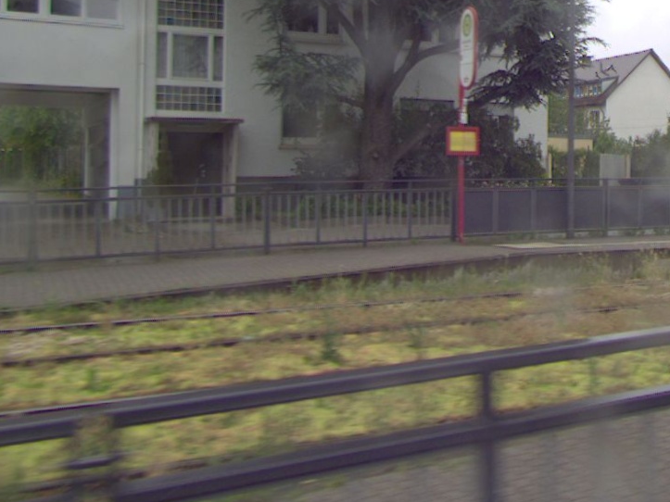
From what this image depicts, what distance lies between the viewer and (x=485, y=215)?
559 inches

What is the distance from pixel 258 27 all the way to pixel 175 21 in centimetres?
204

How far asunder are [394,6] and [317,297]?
11.3 meters

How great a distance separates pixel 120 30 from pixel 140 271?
1344 cm

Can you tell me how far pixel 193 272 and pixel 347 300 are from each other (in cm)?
197

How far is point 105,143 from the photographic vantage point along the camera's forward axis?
26.3 meters

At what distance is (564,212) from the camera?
1444cm

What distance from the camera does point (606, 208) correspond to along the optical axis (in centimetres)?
1490

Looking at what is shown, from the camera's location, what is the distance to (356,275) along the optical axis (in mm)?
10868

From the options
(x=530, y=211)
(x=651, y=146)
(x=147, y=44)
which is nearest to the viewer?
(x=530, y=211)

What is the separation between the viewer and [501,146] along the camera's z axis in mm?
26765

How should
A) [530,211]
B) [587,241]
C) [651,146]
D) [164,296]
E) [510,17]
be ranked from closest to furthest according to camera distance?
1. [164,296]
2. [587,241]
3. [530,211]
4. [510,17]
5. [651,146]

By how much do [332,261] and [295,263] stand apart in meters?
0.47

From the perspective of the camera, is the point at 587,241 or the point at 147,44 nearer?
the point at 587,241

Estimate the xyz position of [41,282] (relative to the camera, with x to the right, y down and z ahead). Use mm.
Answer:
(-3002, 283, 10598)

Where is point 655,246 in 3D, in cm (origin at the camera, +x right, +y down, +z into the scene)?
(448, 0, 1236)

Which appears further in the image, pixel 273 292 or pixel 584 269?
pixel 584 269

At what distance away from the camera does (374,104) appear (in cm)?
2164

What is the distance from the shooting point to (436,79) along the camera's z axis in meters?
26.0

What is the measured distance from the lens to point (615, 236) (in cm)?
1261

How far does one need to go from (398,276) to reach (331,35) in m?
15.0

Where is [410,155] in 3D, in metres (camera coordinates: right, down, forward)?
(2.11, -2.59, 25.94)

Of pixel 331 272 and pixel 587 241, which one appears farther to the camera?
pixel 587 241
